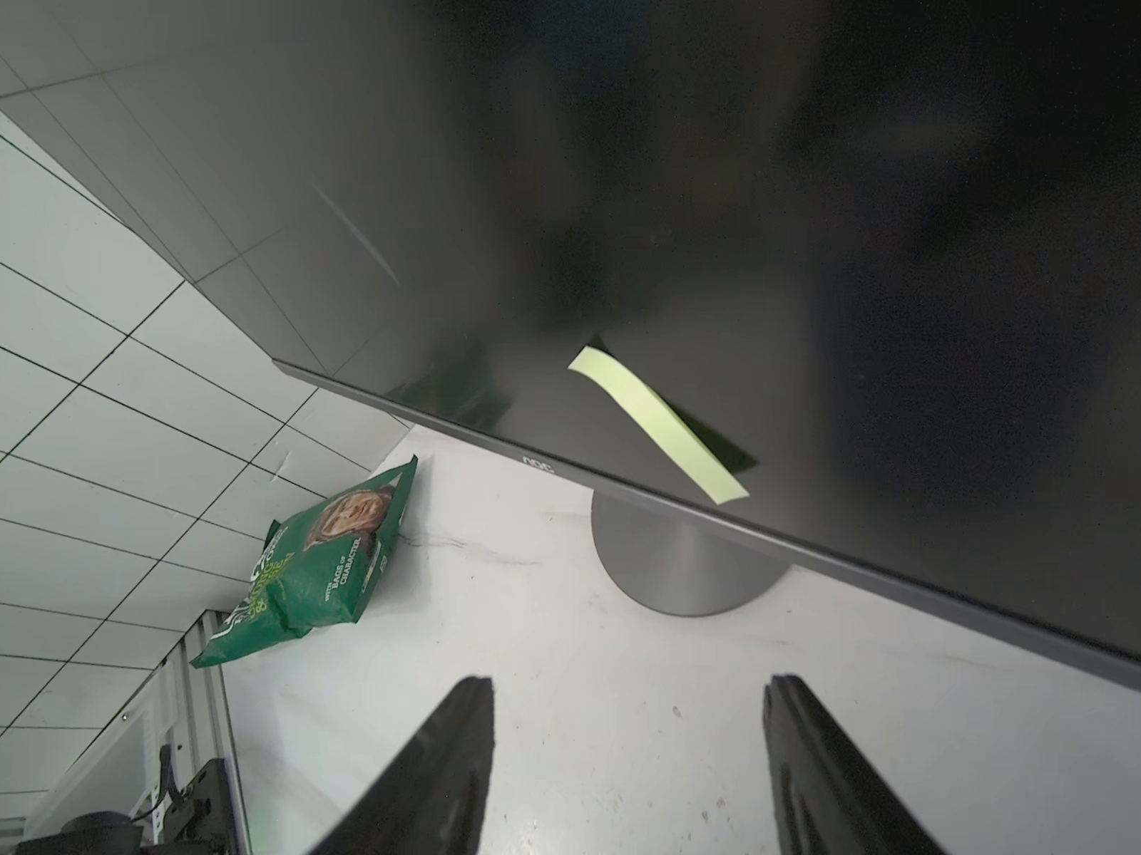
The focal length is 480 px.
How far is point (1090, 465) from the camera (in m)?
0.10
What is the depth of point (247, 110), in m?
0.16
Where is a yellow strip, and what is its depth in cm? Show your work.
Position in the image: (594, 363)
Opposite edges: (581, 352), (739, 497)
Apparent size = √((739 - 581)² + (497 - 352)²) = 214 px
Physical size ≈ 7.9 cm
Depth = focal length × physical size / apparent size = 480 × 7.9 / 214 = 17.7 cm
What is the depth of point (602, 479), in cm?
24.0
